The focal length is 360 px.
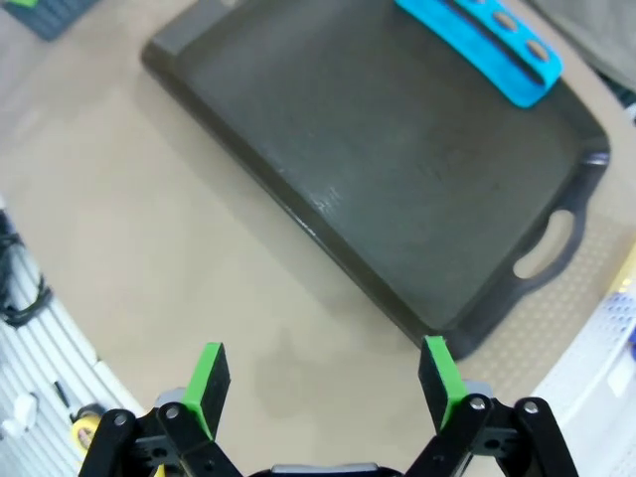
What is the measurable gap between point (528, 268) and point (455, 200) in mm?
90

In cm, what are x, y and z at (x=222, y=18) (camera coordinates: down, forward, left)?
(-22.5, 30.0, 9.6)

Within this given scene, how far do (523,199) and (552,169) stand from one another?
0.050 meters

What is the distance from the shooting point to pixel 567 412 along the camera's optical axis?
0.207 m

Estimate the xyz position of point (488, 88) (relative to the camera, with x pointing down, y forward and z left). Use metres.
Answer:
(-0.148, 0.293, -0.160)

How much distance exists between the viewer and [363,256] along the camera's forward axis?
0.280 metres

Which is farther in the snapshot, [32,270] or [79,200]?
[32,270]

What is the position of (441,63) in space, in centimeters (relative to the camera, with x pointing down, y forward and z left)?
(-17.1, 29.5, -11.5)

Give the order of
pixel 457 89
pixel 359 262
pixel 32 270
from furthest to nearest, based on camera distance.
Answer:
pixel 32 270 > pixel 457 89 > pixel 359 262

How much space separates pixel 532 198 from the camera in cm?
28.5

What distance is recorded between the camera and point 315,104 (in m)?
0.290

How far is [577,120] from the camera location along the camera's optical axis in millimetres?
280

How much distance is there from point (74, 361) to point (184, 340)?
0.280 metres

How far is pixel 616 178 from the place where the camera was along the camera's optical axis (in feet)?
0.960

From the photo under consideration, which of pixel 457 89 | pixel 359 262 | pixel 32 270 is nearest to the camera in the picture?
pixel 359 262

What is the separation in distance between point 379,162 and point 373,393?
0.188 m

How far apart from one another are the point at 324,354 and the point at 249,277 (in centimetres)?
8.5

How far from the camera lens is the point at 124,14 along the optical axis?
1.009ft

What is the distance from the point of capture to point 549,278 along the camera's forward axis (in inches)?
9.69

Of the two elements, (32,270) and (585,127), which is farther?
(32,270)

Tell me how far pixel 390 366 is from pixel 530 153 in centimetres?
23.0

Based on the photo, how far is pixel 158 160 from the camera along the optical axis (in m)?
0.292

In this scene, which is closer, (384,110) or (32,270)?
(384,110)
